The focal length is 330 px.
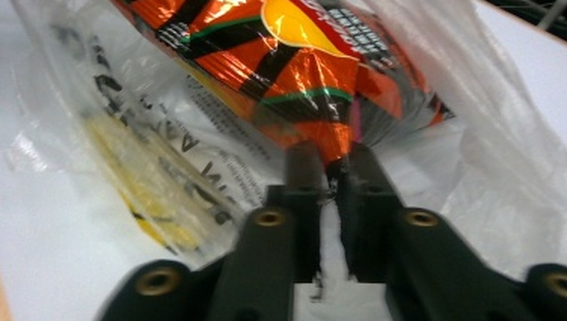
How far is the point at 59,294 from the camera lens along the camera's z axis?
0.168m

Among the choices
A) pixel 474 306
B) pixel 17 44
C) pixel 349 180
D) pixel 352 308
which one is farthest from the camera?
pixel 17 44

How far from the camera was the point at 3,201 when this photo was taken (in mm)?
194

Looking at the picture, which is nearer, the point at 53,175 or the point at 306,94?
the point at 306,94

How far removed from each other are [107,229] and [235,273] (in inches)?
6.42

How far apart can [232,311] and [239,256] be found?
0.011 metres

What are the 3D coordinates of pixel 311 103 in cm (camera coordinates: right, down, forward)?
(0.9, -1.9, 10.6)

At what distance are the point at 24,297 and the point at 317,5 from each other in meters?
0.194

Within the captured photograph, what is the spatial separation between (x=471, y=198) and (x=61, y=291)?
9.00 inches

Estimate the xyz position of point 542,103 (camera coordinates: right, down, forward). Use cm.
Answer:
(23.3, -5.2, 28.5)

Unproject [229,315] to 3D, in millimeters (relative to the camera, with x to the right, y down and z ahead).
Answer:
(-8, 23, 49)

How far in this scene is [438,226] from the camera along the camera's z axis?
68 mm

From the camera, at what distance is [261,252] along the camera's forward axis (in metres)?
0.061

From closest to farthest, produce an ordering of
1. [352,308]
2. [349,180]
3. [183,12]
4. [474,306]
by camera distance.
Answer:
[474,306] < [349,180] < [183,12] < [352,308]

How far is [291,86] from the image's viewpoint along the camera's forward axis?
0.357 feet

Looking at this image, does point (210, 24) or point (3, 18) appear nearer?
point (210, 24)

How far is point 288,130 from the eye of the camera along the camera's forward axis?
0.114 metres

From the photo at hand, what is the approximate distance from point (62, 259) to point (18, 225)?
0.115 ft

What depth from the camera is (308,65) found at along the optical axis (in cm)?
10.8

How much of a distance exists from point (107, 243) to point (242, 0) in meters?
0.149

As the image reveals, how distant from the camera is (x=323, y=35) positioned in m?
0.112

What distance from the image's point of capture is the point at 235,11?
11.3 centimetres

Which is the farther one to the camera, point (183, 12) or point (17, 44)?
point (17, 44)
